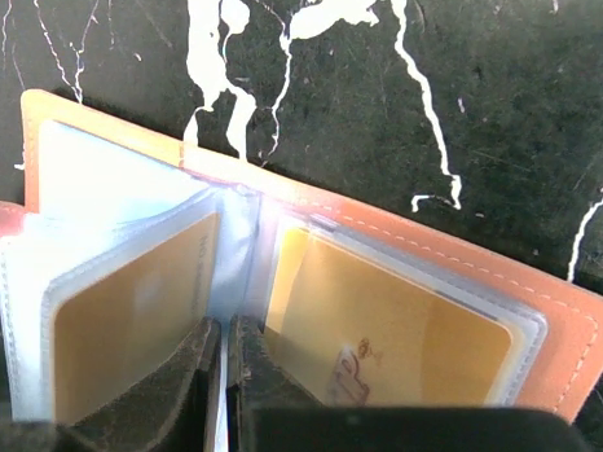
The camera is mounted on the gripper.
Measured left/right from the fingertips, the gold card at x=374, y=341 sits 0.03 metres right.
